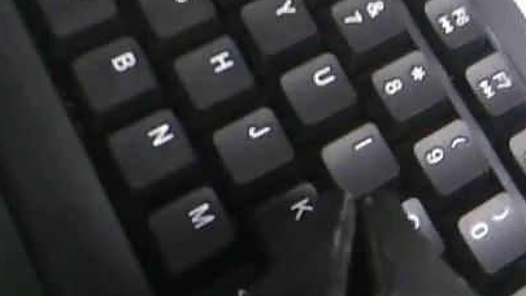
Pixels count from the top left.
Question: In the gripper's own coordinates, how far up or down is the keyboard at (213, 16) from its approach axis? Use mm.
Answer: up 38

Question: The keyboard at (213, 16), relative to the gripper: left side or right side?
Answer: left

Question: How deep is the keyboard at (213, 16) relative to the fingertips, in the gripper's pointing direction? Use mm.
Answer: 45

